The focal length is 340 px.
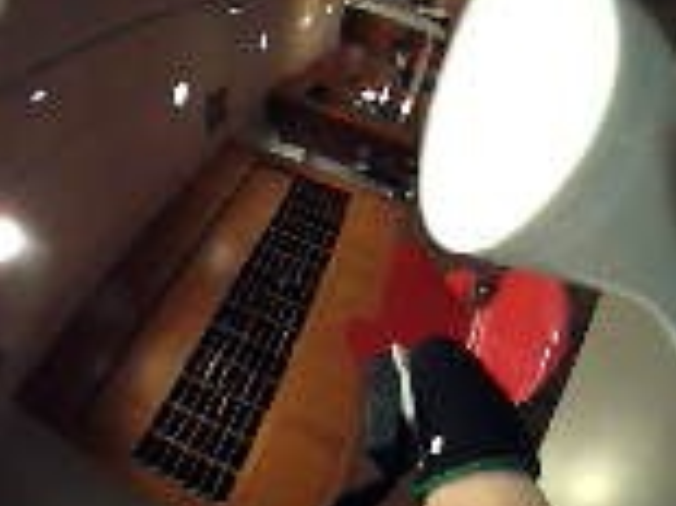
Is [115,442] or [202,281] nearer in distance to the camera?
[115,442]

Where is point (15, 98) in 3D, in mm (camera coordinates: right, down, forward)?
(-1862, -1003, 1333)

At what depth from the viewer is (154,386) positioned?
2.584 meters

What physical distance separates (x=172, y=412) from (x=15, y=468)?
187.9 centimetres

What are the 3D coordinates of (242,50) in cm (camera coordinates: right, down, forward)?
(-108.0, -256.0, 374.3)

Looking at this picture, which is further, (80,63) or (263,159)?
(263,159)

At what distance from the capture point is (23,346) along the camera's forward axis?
6.937ft

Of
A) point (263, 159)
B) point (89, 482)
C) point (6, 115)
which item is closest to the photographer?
point (6, 115)

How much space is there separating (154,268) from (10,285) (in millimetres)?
1569

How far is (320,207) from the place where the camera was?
439.5 centimetres

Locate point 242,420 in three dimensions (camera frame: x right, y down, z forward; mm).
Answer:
(-785, 1468, 2643)

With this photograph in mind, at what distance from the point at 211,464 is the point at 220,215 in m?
2.776

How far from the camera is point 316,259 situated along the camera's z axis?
12.683 feet

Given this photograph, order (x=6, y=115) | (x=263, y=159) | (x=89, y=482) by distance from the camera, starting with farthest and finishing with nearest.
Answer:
(x=263, y=159), (x=89, y=482), (x=6, y=115)

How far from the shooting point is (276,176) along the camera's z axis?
15.017 feet

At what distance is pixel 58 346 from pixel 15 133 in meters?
2.183

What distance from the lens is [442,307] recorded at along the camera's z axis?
1204mm

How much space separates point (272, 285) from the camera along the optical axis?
352.0 centimetres

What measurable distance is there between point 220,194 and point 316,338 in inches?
88.30

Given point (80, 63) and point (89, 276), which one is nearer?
point (80, 63)

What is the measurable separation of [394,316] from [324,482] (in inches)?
81.59

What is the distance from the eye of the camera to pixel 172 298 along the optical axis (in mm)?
3138

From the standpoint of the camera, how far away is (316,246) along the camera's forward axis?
3.979m
